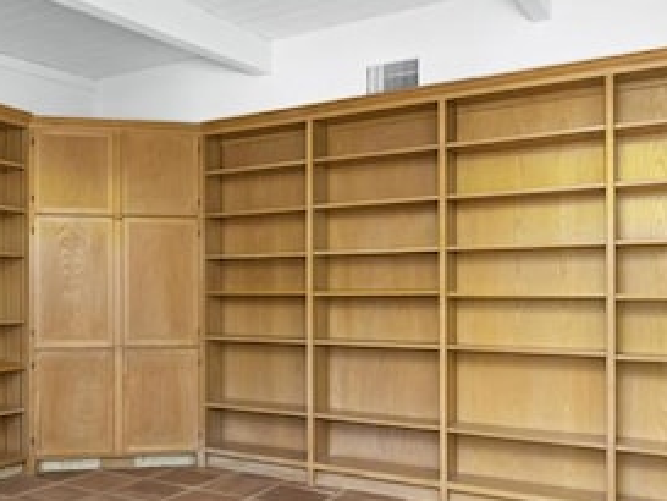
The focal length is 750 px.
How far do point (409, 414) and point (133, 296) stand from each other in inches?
80.4

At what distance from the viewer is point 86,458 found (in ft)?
16.3

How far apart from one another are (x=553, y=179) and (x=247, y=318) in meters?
2.24

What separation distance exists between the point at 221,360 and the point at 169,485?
1.12 meters

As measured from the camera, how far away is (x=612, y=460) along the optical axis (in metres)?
4.21

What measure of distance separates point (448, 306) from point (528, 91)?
1.31 m

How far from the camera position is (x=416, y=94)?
4.78 meters

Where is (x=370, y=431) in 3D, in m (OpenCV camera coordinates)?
(0.22, 1.22, 5.07)

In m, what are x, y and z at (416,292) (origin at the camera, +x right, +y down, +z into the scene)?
(0.47, 0.26, 4.69)

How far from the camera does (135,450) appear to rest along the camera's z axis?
5.06 m

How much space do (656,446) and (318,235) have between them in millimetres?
2282

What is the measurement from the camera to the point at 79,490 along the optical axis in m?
4.47

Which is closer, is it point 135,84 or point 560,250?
point 560,250

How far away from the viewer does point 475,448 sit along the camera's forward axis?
4.80 metres

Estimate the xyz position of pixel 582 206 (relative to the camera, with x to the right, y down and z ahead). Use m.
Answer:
(1.35, -0.23, 4.63)

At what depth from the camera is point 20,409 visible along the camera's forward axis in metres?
4.83

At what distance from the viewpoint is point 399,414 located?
16.3 ft

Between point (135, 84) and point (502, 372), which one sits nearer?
point (502, 372)

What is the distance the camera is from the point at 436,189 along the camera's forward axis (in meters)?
4.98

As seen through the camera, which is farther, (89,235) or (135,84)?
(135,84)

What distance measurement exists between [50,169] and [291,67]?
1.86 meters
